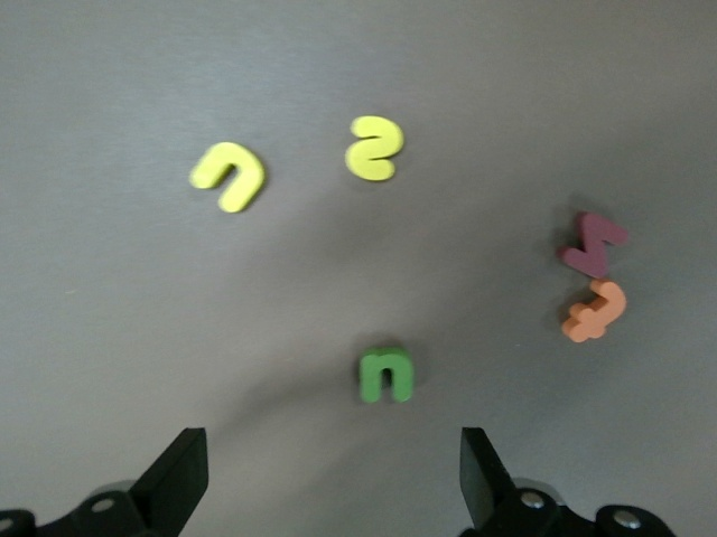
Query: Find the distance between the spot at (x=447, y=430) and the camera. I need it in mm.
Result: 211
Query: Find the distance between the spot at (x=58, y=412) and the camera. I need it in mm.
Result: 199
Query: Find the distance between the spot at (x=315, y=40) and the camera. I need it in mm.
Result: 169
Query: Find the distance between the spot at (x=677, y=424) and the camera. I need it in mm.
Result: 218
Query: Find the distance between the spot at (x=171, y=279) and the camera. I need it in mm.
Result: 188
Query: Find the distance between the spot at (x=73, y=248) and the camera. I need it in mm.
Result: 183
